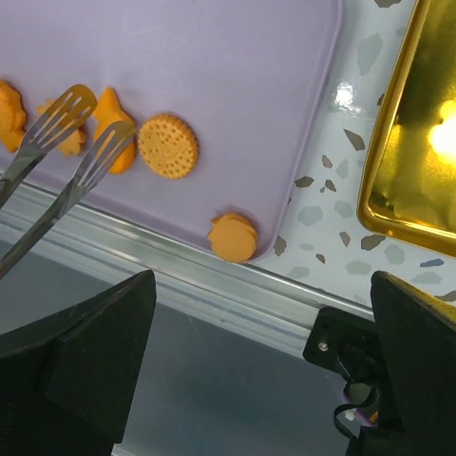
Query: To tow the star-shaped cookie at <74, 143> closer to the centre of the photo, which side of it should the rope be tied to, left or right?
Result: right
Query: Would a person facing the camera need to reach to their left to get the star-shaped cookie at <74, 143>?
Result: no
